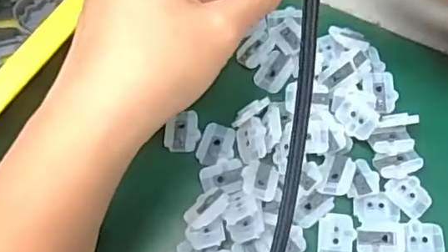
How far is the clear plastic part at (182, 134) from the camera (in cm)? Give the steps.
Opposite edges: (183, 111), (183, 152)
Physical size ~ 2.1 cm
Size in pixels = 152 - 111 = 41 px
Focal length ~ 540 px
Distance from the camera = focal length * physical size / size in pixels = 540 * 2.1 / 41 = 27.7 cm
